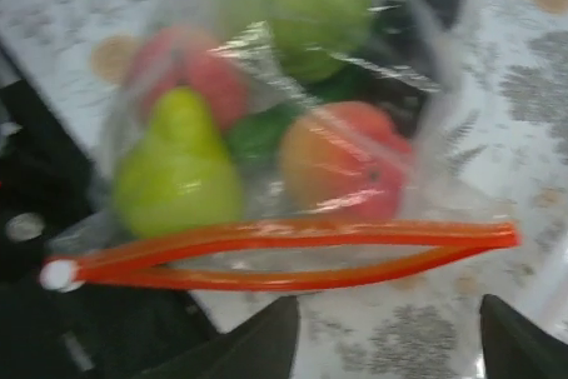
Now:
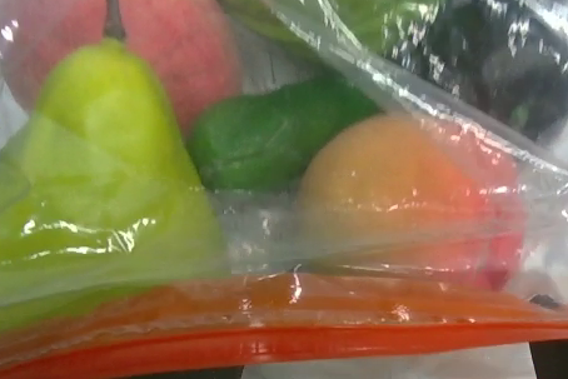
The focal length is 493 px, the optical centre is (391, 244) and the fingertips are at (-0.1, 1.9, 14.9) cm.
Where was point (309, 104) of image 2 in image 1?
[281, 117]
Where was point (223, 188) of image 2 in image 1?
[243, 163]
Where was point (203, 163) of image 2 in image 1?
[233, 152]
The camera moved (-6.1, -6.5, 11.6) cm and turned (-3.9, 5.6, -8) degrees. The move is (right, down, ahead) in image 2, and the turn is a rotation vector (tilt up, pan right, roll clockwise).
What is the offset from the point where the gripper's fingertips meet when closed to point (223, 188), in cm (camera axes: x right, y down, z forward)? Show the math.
Same point in image 1: (243, 163)
Lens distortion: small
With the camera's turn undone = (243, 163) rotated by (3.9, -5.6, 8) degrees = (202, 100)
Disparity in y = 100 − 188 = -88 px
Pixels from centre = 100 − 244 = -144 px
Depth = (focal length × move down − pixels from centre × move ahead) ÷ disparity = (493 × (-6.5) − (-144) × 11.6) ÷ (-88) = (-3204.5 − (-1670.4)) ÷ (-88) = -1534.1 ÷ (-88) = 17.4 cm
Right of the camera = (x − centre x) × depth ÷ focal length = (223 − 391) × 17.4 ÷ 493 = -5.9 cm
Down from the camera = (y − centre y) × depth ÷ focal length = (188 − 244) × 17.4 ÷ 493 = -2.0 cm
Offset = (right, down, depth) − fingertips = (-5.9, -2.0, 17.4) − (-0.1, 1.9, 14.9) = (-5.8, -3.9, 2.5) cm
Is that point where the fingertips would close? no
